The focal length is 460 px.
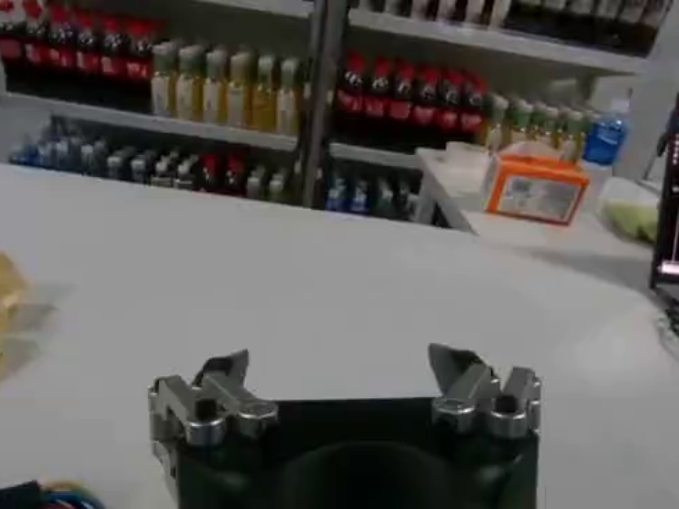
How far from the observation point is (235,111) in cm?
133.4

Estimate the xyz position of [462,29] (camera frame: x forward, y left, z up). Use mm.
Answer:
(1262, -335, 612)

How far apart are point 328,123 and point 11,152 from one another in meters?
0.998

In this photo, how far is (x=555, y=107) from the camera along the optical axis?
1.377 metres

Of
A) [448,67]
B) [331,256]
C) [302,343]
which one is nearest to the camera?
[302,343]

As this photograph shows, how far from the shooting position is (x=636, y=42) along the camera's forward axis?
1322 mm

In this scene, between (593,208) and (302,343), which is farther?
(593,208)

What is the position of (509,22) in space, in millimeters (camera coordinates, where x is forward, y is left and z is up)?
(1294, -475, 647)

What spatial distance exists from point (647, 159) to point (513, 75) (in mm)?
507

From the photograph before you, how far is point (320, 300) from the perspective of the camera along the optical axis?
44.5 centimetres

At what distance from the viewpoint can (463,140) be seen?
1394 millimetres

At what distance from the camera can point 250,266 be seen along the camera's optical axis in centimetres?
48.4

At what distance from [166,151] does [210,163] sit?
0.840 feet

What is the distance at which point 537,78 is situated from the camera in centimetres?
158.9

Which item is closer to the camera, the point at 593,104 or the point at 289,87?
the point at 289,87

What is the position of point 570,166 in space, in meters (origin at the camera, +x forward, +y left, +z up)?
(0.787, -0.393, 0.149)

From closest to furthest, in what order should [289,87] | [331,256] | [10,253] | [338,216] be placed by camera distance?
[10,253] → [331,256] → [338,216] → [289,87]

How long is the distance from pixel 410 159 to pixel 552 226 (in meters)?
0.625

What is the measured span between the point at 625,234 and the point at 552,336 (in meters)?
0.460

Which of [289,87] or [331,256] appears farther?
[289,87]

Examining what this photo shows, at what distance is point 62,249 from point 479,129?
1.205 m

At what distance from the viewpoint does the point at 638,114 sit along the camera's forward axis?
1.429 m

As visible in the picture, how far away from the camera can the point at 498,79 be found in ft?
5.178
